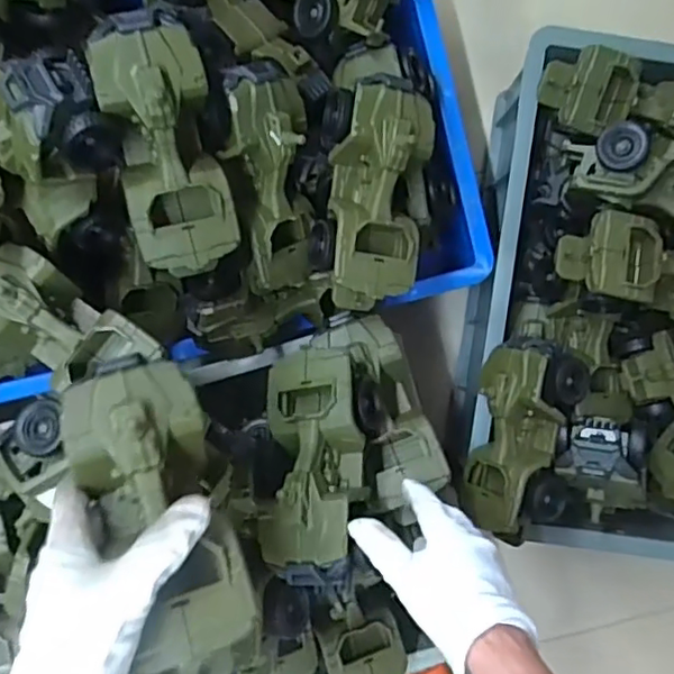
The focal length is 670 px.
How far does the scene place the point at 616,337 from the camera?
2.370 feet

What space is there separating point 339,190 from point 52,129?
0.235 m

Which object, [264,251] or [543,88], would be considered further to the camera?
[543,88]

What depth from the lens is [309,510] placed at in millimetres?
506

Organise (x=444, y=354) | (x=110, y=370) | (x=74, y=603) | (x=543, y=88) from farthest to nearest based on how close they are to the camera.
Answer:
(x=444, y=354) → (x=543, y=88) → (x=110, y=370) → (x=74, y=603)

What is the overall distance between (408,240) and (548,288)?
0.196 m

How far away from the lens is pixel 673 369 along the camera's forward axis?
62.8 cm

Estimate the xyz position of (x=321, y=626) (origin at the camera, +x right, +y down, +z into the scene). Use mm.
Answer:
(-15, 281, 654)

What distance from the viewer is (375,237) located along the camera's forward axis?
59.4 centimetres

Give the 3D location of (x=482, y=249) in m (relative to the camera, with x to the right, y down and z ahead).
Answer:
(0.153, -0.092, 0.709)

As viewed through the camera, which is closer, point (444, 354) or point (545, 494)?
point (545, 494)

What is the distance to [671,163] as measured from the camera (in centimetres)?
59.9

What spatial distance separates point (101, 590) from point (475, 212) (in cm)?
51.9

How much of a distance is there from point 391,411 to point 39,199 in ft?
1.149

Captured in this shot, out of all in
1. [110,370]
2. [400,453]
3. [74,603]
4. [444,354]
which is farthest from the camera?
[444,354]

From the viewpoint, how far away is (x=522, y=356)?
2.055 ft

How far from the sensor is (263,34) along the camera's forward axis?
0.621 m

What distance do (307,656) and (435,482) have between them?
22.7 cm

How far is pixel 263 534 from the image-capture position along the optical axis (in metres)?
0.529

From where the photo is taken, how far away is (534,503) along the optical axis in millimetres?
620

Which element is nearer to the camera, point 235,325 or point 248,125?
point 248,125

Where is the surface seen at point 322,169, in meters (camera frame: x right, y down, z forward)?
(-0.013, -0.154, 0.617)

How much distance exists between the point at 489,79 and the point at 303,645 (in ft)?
2.232
